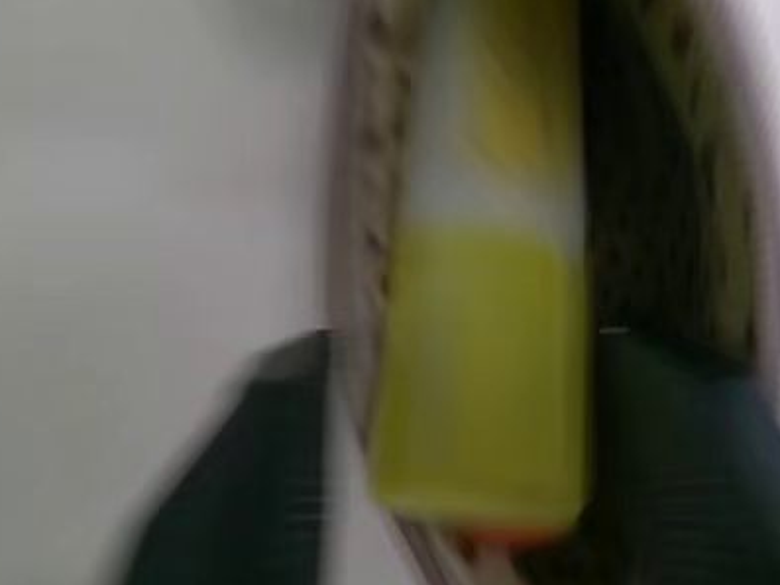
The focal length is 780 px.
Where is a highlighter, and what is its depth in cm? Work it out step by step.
Position in the image: (482, 267)
Edge pixels: (401, 183), (583, 195)
Span in pixels = √((583 − 401)² + (195 − 183)²) = 182 px
True span ≈ 2.5 cm
Distance = focal length × true span / span in pixels = 780 × 2.5 / 182 = 10.7 cm
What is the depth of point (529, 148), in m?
0.106
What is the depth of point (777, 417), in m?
0.079
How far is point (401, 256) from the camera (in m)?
0.104
